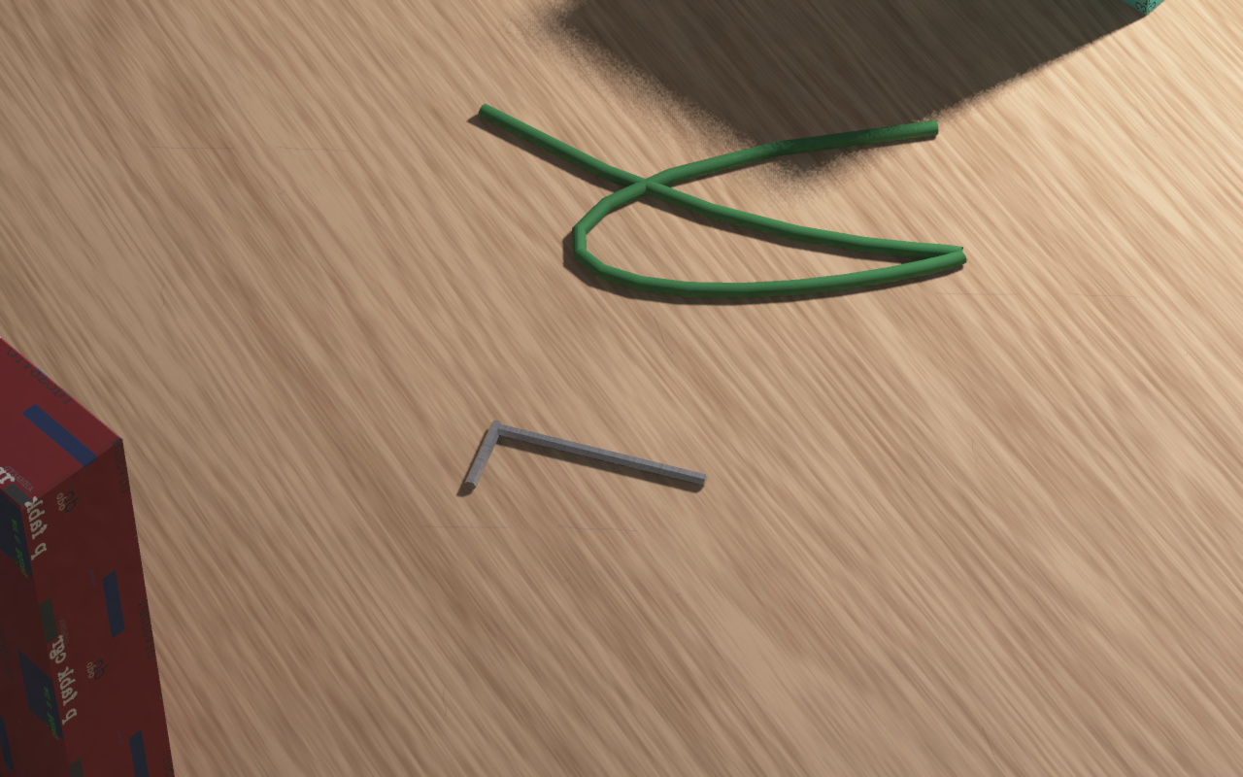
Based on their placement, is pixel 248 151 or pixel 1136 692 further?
pixel 248 151

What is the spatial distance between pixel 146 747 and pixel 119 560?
0.309 feet

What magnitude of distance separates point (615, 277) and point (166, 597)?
208 mm

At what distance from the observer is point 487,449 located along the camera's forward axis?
1.39 m

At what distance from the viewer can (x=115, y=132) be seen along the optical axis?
1.49 m

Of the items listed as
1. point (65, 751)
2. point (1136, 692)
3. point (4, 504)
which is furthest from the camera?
point (1136, 692)

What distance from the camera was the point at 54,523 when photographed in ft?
3.81

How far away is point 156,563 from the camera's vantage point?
4.459 ft

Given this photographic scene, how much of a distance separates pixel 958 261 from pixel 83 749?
0.39m

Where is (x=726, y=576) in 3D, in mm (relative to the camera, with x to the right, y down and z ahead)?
(36, 64, 1354)

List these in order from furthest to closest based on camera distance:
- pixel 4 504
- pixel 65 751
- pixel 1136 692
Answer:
pixel 1136 692, pixel 65 751, pixel 4 504

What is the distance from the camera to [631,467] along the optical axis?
1.38 meters

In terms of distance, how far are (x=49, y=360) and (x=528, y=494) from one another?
0.599ft

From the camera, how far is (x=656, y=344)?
142.3 cm

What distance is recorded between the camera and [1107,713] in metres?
1.32

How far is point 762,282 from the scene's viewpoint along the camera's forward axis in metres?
1.44

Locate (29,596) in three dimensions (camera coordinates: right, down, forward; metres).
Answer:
(-0.175, 0.062, 1.180)

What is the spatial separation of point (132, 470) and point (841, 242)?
27.0cm

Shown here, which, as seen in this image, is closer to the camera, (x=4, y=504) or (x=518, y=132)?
(x=4, y=504)

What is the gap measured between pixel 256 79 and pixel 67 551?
14.83 inches

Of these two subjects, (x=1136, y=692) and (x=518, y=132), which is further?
(x=518, y=132)

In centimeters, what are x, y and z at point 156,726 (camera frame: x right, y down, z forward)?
(-14.7, 10.7, 126.5)

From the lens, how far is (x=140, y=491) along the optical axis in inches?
54.32
